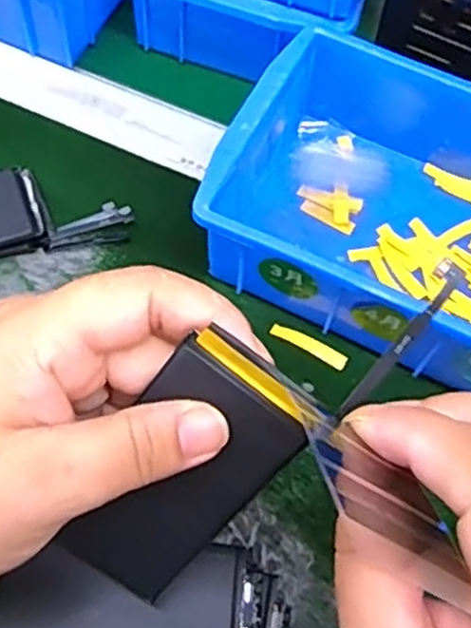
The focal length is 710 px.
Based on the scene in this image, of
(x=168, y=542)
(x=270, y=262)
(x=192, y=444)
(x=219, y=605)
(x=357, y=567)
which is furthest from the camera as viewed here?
(x=270, y=262)

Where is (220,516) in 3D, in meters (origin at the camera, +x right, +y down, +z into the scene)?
(-0.004, 0.059, 0.209)

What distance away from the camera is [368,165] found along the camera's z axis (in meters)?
0.388

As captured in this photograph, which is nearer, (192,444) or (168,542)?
(192,444)

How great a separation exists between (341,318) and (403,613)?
0.600 ft

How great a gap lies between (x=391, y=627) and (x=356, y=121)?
0.296m

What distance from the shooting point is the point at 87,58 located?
44.0cm

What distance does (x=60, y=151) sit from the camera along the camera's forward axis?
38.1 cm

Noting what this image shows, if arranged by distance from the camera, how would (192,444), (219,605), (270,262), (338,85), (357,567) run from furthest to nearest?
(338,85), (270,262), (219,605), (192,444), (357,567)

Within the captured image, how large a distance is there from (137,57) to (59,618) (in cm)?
33.7

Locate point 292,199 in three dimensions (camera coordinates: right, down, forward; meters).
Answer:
(0.030, -0.062, 0.377)

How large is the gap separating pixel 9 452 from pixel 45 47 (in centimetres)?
31.4

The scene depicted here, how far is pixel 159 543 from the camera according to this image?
217 millimetres

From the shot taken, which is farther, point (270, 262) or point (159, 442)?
point (270, 262)

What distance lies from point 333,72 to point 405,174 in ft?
0.220

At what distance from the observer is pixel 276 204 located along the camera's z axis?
0.374 meters

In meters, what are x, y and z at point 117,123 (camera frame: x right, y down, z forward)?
(-0.068, -0.109, 0.402)

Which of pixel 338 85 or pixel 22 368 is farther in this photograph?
pixel 338 85

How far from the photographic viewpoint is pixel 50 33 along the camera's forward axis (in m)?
0.400

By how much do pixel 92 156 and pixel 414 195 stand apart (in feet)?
0.576

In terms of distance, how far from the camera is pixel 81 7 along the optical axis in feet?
1.309

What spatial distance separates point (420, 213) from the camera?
0.374 metres

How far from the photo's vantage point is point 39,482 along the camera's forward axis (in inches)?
6.65
